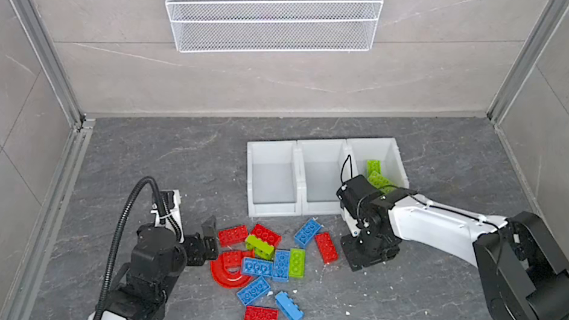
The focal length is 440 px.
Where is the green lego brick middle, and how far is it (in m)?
(298, 257), 0.959 m
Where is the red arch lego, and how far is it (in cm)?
(227, 270), 92.9 cm
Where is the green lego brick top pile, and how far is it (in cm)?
(262, 249), 94.6 cm
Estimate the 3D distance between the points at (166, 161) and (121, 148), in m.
0.133
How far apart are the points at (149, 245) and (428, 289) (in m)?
0.597
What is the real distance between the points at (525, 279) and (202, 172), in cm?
77.0
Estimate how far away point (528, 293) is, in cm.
49.5
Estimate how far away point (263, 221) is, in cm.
102.0
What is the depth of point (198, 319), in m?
0.879
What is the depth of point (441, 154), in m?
1.153
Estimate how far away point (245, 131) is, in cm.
120.0
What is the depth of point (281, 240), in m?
0.985
